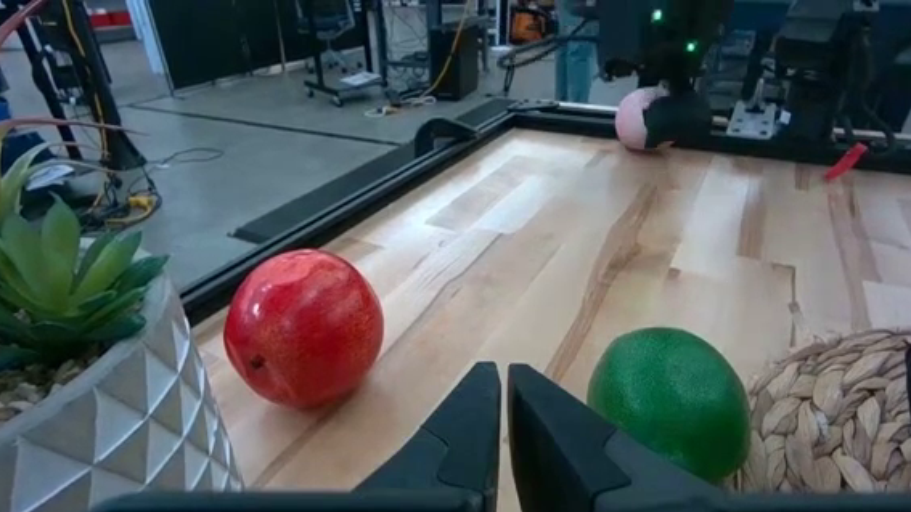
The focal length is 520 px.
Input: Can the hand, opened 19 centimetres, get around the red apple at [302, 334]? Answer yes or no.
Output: Yes.
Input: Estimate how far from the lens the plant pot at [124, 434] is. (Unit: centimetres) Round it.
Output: 15 centimetres.
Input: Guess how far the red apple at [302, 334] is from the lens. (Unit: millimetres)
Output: 249 millimetres.
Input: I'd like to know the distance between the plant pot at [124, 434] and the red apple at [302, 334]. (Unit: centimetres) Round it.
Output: 10 centimetres.
